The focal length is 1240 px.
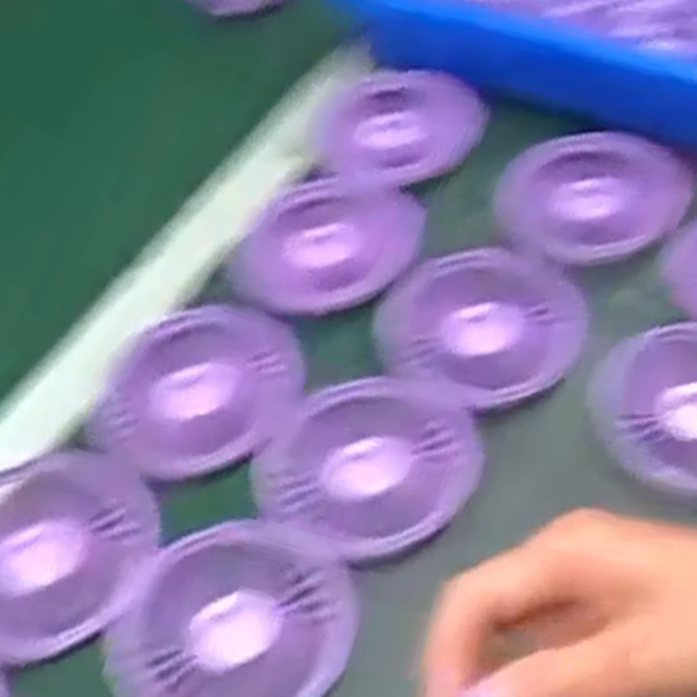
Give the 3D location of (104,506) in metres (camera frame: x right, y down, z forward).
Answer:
(-0.104, 0.068, 0.553)

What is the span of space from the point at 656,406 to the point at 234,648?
0.698 feet

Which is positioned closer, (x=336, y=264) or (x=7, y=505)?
(x=7, y=505)

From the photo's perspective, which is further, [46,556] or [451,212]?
[451,212]

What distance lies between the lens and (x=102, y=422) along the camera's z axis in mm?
582

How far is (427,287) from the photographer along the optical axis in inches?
23.95

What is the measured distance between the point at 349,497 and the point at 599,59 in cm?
26.9

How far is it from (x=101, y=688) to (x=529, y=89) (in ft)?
1.25

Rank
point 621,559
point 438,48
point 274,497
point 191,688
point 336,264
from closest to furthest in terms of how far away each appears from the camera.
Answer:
point 621,559, point 191,688, point 274,497, point 336,264, point 438,48

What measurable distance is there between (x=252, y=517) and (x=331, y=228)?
0.17 metres

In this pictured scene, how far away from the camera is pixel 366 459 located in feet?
1.84

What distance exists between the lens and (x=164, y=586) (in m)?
0.53

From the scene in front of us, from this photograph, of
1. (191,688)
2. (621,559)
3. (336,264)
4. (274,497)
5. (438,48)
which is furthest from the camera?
(438,48)

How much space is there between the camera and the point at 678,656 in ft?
1.29

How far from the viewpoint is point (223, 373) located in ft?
1.93

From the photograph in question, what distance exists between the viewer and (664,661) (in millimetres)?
394

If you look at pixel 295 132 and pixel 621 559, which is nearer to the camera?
pixel 621 559

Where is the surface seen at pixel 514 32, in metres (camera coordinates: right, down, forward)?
(0.088, -0.169, 0.651)

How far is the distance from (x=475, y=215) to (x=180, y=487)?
20.5 cm

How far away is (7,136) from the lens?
1144 millimetres

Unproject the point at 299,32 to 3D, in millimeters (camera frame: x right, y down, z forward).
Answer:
(-41, -271, 1063)

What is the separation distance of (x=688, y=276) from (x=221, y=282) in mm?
229

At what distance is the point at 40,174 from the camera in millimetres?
1163
